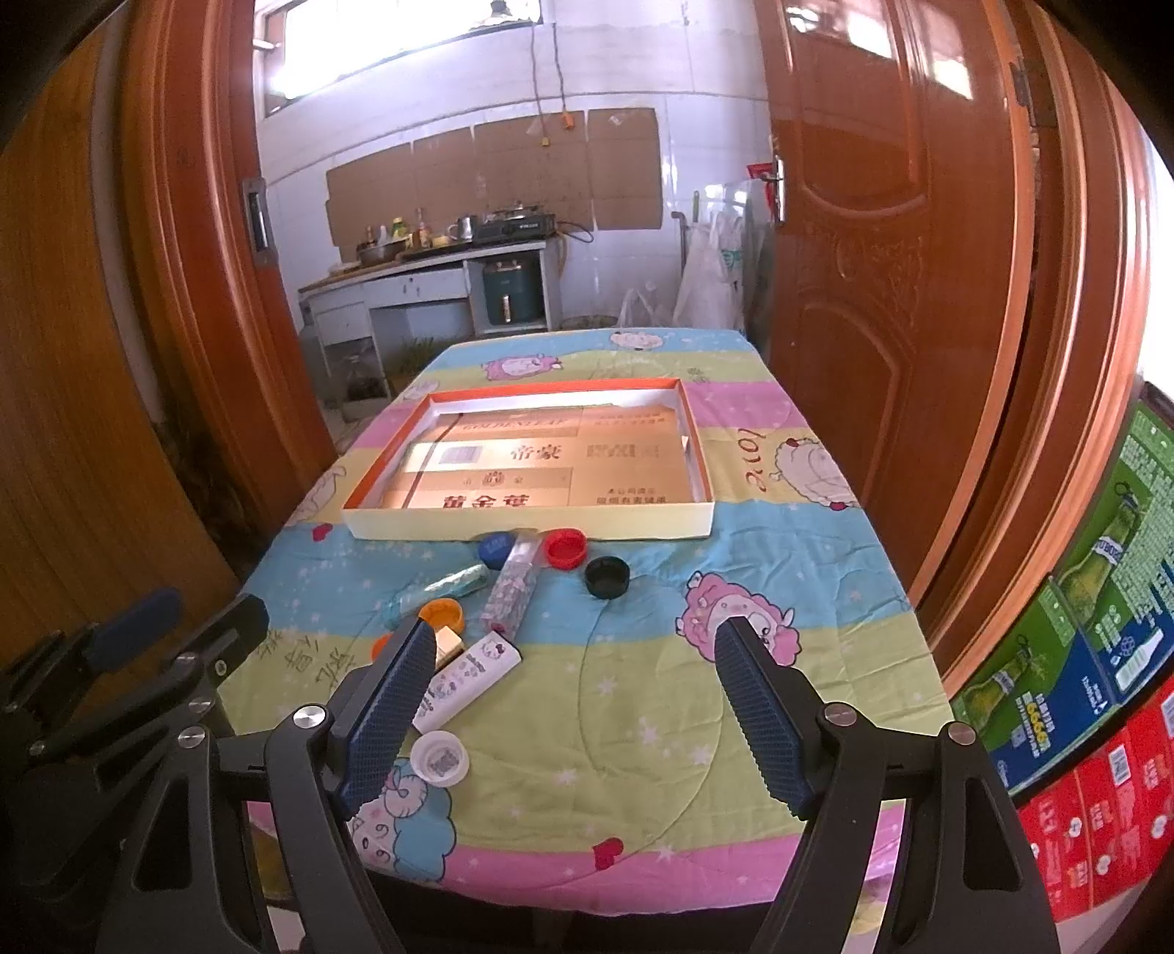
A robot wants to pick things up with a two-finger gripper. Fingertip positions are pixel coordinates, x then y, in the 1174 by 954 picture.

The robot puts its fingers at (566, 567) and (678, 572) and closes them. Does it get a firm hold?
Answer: No

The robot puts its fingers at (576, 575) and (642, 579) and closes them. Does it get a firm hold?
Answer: Yes

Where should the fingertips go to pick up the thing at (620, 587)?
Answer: [[570, 582], [646, 578]]

